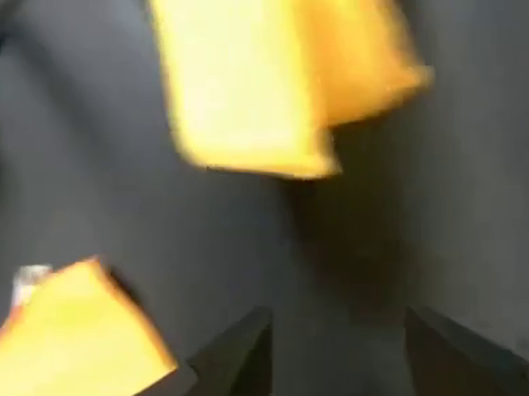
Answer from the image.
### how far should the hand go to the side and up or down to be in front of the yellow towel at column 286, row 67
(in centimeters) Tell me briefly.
1.3 cm to the left and 5.9 cm up, roughly.

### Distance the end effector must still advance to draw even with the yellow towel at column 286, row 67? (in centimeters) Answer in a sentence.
It's 1.5 cm.

